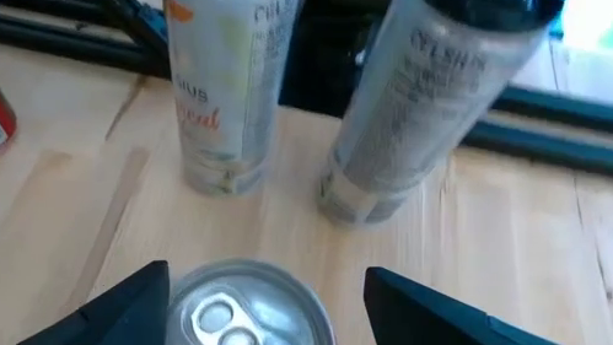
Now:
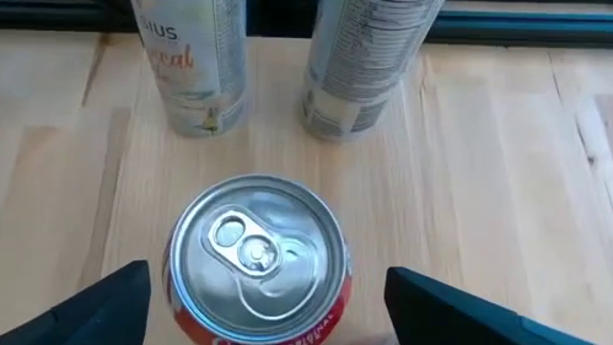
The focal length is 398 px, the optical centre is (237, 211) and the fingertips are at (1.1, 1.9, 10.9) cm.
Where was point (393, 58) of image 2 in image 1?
[420, 159]
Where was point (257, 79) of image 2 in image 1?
[281, 148]
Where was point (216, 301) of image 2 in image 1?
out of view
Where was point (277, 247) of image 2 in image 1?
out of view
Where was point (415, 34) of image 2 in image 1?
[446, 140]
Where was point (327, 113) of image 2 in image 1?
[344, 199]
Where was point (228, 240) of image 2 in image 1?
[212, 326]
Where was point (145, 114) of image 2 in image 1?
[163, 160]
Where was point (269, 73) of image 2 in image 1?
[294, 144]
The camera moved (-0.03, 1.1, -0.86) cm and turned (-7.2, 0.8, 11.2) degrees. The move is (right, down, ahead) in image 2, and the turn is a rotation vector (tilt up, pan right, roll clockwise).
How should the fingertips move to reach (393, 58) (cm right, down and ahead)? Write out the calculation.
Match in image 1: (420, 159)
Lens distortion: small, but the parallax is too slight for a reliable depth
Depth ≈ 19.8 cm
Right of the camera = (x - centre x) × depth / focal length = (393 - 237) × 19.8 / 398 = 7.8 cm
Down from the camera = (y - centre y) × depth / focal length = (58 - 211) × 19.8 / 398 = -7.6 cm
Offset = (right, down, depth) - fingertips = (7.8, -7.6, 19.8) - (1.1, 1.9, 10.9) = (6.7, -9.5, 8.9) cm
Would closing now pinch that exact spot? no
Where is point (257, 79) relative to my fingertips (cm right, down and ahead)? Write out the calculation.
Match in image 1: (281, 148)
Lens distortion: small, but the parallax is too slight for a reliable depth
Depth ≈ 30.0 cm
Right of the camera = (x - centre x) × depth / focal length = (257 - 237) × 30.0 / 398 = 1.5 cm
Down from the camera = (y - centre y) × depth / focal length = (79 - 211) × 30.0 / 398 = -9.9 cm
Offset = (right, down, depth) - fingertips = (1.5, -9.9, 30.0) - (1.1, 1.9, 10.9) = (0.4, -11.8, 19.1) cm
Would closing now pinch that exact spot? no
